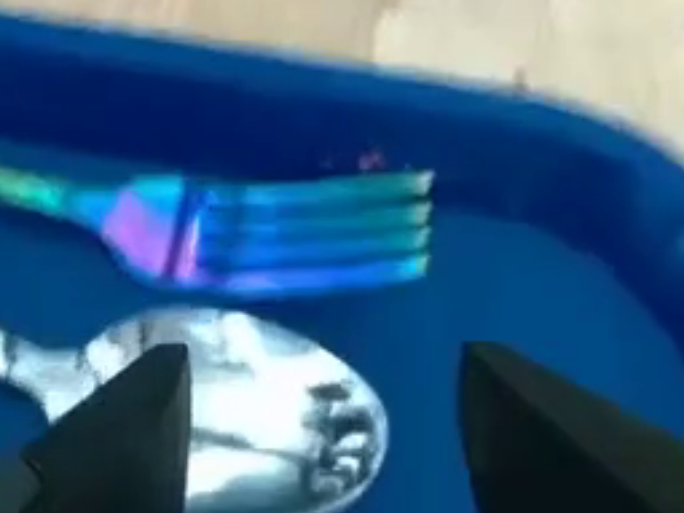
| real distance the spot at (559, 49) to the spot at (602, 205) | 5 cm |
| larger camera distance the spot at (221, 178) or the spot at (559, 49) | the spot at (559, 49) |
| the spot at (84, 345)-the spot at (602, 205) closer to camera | the spot at (84, 345) |
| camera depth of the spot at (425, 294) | 18 cm |
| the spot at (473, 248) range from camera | 19 cm |
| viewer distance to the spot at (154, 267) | 17 cm |
